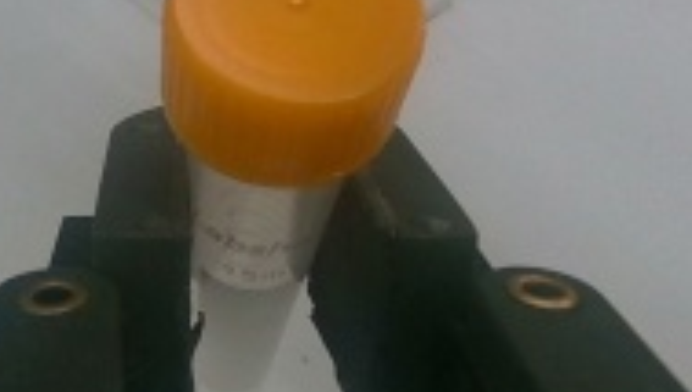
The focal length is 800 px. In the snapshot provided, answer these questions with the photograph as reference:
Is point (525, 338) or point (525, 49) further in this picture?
point (525, 49)

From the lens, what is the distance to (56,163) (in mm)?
260

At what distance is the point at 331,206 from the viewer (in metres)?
0.088

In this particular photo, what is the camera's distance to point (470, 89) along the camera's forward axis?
0.304 metres

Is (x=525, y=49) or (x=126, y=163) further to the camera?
(x=525, y=49)

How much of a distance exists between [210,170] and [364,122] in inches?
0.64

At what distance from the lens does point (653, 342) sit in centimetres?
24.8

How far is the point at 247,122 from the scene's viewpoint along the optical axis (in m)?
0.068

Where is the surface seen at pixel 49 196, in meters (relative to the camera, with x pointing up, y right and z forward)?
(0.000, -0.098, 0.251)

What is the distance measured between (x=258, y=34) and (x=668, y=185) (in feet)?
0.805

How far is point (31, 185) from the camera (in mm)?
253

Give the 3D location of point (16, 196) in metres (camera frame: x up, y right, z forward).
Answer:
(0.000, -0.109, 0.250)

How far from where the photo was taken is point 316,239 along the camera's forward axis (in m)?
0.092

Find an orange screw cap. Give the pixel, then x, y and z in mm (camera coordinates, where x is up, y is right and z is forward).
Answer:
(280, 111), at (7, -6, 67)

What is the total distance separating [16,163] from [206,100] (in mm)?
215

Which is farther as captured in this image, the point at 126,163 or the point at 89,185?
the point at 89,185

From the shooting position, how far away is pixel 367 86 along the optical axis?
0.067 meters
